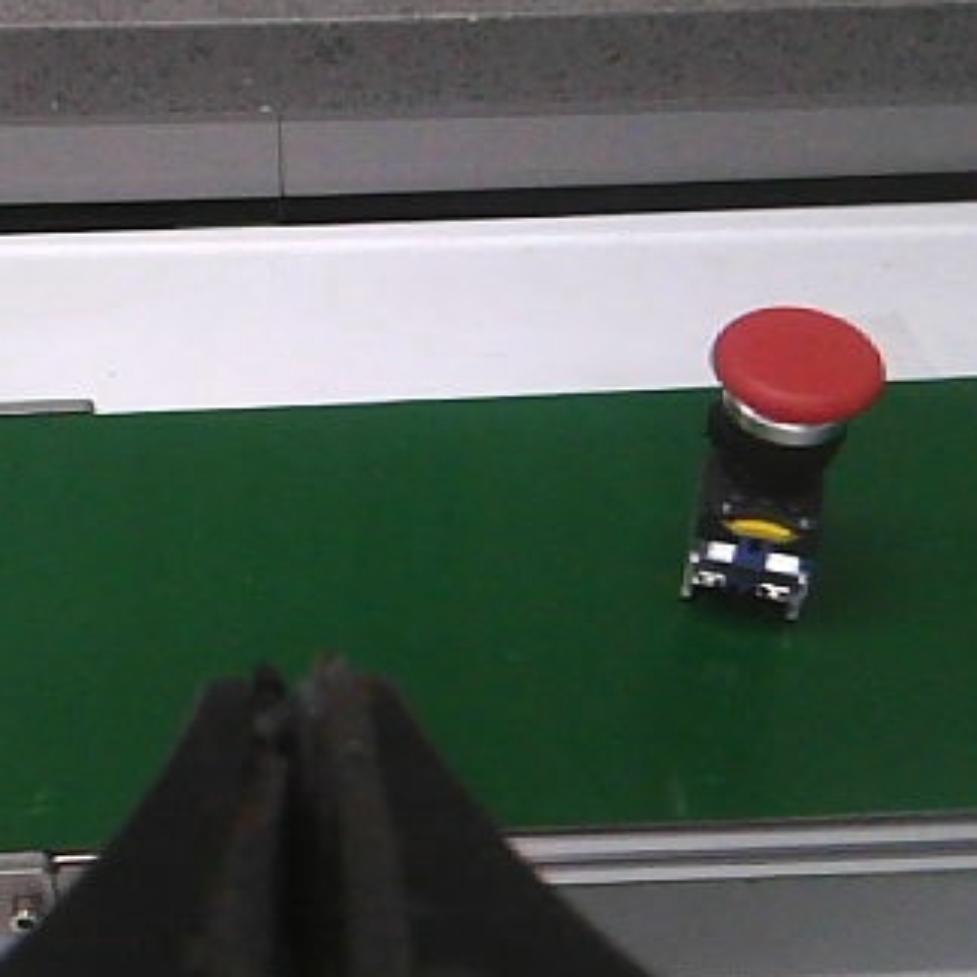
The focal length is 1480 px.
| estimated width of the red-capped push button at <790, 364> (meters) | 0.039 |
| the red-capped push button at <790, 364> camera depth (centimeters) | 36.1 |
